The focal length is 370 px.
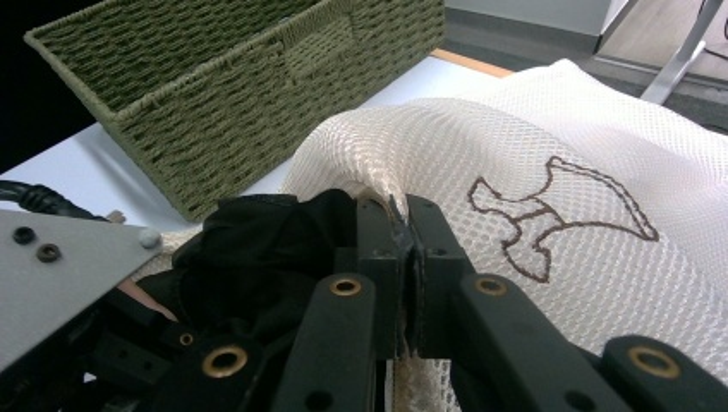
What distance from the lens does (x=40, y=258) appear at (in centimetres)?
9.1

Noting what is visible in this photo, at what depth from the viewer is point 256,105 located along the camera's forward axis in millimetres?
326

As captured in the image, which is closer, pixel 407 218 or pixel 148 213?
pixel 407 218

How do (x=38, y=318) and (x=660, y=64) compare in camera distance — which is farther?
(x=660, y=64)

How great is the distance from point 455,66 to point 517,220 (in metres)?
0.34

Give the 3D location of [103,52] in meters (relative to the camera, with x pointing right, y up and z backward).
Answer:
(-0.301, 0.178, -0.430)

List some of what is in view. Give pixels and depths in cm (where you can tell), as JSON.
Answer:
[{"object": "brown stitched motif", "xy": [560, 213], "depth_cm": 17.5}, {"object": "black garment", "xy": [266, 249]}, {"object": "basket", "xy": [232, 95], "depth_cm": 30.5}]

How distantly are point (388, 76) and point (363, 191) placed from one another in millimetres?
341

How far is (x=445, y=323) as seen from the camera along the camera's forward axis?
3.12 inches

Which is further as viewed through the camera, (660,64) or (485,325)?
(660,64)

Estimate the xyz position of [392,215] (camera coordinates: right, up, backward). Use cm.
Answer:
(0.8, -0.3, -10.2)

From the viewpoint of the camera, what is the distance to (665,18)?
5.327ft

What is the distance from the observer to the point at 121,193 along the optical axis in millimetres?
389

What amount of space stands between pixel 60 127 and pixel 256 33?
346 millimetres

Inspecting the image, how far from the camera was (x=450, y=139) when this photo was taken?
17.4 cm

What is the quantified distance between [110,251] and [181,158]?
0.721ft

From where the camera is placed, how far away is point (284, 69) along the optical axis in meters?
0.33

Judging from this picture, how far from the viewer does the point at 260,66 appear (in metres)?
0.31
